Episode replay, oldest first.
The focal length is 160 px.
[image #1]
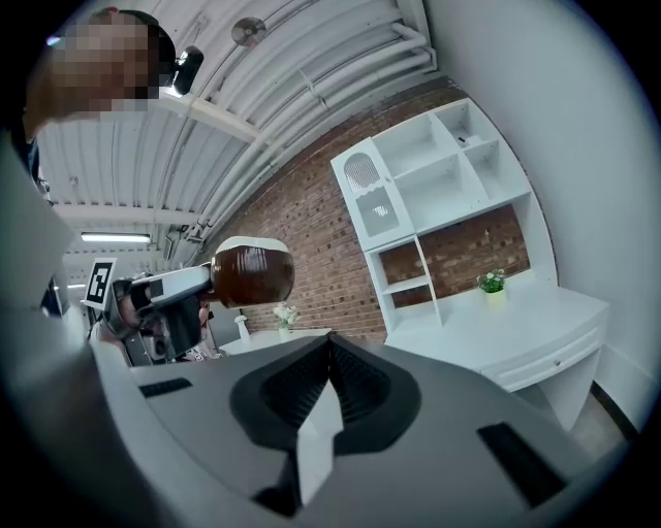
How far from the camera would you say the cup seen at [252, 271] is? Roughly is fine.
~144 millimeters
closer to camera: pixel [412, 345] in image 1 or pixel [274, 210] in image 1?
Pixel [412, 345] in image 1
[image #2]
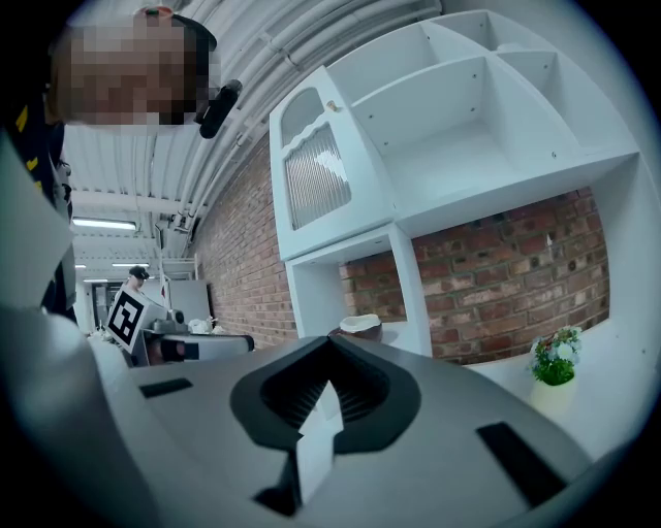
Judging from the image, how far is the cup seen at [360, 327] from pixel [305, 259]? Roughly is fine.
~201 millimeters
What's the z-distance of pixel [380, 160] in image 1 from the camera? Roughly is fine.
~785 millimeters
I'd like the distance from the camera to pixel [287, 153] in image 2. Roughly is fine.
~403 millimeters
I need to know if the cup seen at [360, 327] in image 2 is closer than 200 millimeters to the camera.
No
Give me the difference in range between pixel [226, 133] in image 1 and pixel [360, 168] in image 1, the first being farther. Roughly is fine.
~373 millimeters
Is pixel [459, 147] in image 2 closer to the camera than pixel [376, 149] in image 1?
Yes
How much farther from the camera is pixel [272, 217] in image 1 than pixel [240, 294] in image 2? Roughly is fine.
449 millimeters
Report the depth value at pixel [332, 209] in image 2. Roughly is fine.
~317 millimeters
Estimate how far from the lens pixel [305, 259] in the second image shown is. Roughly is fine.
~372 millimeters
